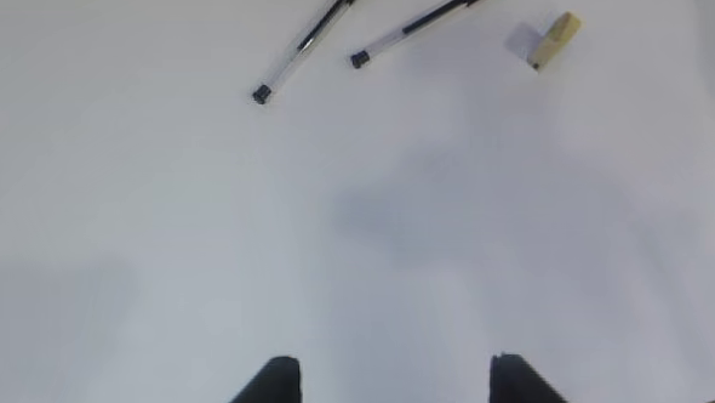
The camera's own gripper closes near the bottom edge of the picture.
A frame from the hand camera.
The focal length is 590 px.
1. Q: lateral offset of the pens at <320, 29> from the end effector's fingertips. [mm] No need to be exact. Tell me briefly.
Probably 43 mm to the left.
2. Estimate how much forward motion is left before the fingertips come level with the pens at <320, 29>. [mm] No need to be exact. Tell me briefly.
Close to 275 mm.
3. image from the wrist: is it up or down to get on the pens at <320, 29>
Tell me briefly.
Shift up.
